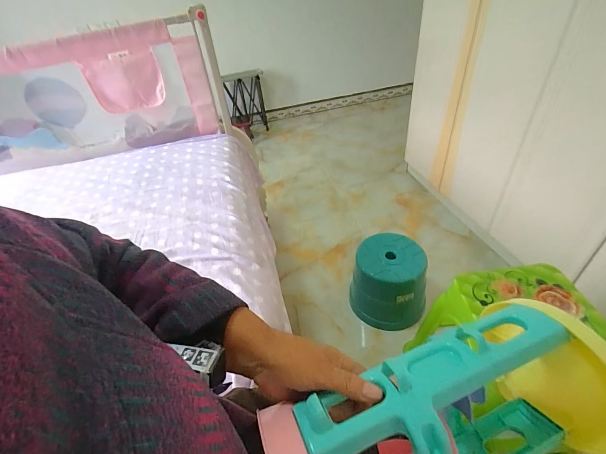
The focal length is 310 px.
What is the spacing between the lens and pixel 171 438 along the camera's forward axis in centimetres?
17.4

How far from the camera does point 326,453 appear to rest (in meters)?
0.251

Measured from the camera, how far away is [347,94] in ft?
8.738

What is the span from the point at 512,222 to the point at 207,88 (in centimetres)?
140.7

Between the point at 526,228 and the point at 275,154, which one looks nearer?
the point at 526,228

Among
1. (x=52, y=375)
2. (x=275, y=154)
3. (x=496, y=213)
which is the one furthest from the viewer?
(x=275, y=154)

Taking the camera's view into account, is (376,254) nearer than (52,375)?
No

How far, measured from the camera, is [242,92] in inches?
92.96

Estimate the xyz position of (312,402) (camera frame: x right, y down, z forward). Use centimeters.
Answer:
(0.9, 15.8, 27.6)

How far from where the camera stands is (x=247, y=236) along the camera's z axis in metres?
0.847

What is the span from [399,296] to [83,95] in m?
1.363

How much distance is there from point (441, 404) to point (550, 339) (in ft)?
0.442

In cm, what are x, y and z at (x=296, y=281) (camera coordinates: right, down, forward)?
(-2.8, 25.0, 140.1)

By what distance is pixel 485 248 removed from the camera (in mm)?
1355

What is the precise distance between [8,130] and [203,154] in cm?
74.4

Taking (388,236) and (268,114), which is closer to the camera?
(388,236)

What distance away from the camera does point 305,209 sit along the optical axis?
69.43 inches

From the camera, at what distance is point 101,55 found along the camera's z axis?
107.4cm

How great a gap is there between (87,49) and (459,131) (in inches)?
67.59

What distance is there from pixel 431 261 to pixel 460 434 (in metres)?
1.036

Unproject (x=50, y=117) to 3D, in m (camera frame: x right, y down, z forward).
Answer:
(-0.968, -0.420, 1.175)

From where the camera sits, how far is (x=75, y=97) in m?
1.141

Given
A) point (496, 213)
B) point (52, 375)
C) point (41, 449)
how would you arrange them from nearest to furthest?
point (41, 449), point (52, 375), point (496, 213)
